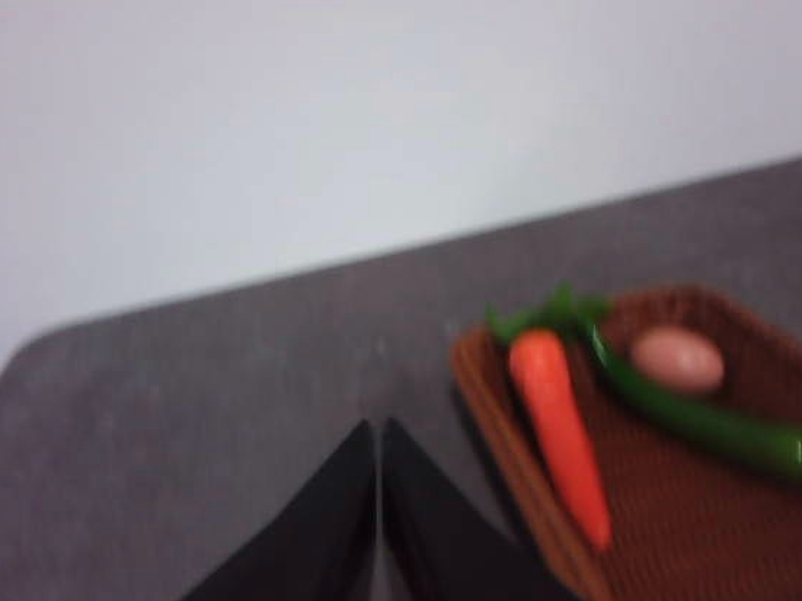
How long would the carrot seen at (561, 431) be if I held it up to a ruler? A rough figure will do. around 13 cm
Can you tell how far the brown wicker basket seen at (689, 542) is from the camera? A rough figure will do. 35 cm, roughly.
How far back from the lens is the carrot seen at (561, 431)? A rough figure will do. About 39 cm from the camera.
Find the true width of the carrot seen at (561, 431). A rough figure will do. roughly 3 cm
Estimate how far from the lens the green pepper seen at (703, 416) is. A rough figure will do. Close to 39 cm.
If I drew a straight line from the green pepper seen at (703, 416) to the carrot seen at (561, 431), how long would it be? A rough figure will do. About 8 cm apart.
